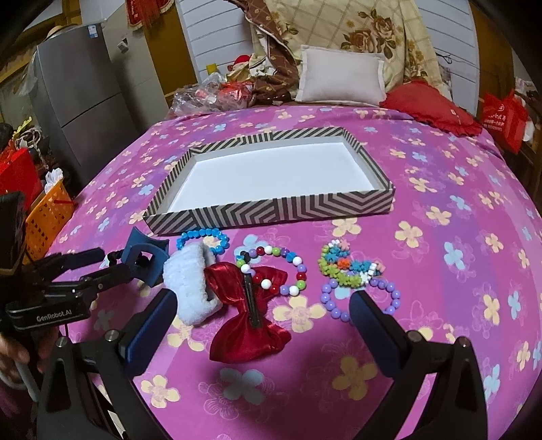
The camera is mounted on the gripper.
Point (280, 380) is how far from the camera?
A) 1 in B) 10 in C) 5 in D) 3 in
C
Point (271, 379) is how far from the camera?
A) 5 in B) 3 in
A
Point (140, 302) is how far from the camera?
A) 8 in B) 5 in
A
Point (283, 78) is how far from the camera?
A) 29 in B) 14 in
A
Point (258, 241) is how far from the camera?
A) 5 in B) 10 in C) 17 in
B
